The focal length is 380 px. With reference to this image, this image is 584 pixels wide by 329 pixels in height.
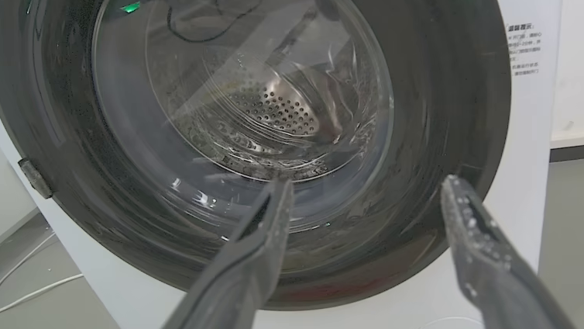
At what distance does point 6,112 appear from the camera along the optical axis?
431 millimetres

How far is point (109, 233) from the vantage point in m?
0.479

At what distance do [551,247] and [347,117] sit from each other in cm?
59.5

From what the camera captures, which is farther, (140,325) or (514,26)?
(140,325)

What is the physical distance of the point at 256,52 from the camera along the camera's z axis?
1.373 ft

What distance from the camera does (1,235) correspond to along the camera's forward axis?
1261mm

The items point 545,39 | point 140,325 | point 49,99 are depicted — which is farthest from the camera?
point 140,325

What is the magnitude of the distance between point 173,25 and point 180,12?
1.6 cm

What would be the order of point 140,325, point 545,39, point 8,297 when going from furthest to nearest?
point 8,297 → point 140,325 → point 545,39

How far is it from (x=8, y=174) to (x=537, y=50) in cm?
144.8

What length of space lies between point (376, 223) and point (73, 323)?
860 millimetres

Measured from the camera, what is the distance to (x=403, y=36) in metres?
0.310

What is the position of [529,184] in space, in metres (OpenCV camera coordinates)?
(0.251, 0.021, 0.372)

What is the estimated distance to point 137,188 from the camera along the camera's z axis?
0.465 meters

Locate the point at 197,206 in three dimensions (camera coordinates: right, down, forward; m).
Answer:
(-0.109, 0.048, 0.477)

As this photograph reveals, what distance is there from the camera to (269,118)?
45.8 cm

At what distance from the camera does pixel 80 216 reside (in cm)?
47.6

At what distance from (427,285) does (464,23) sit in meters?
0.334

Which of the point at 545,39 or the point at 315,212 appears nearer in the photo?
the point at 545,39

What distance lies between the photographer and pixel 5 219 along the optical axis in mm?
1280

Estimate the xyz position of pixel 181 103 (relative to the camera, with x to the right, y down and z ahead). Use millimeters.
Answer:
(-123, -70, 464)

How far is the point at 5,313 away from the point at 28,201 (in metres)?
0.394
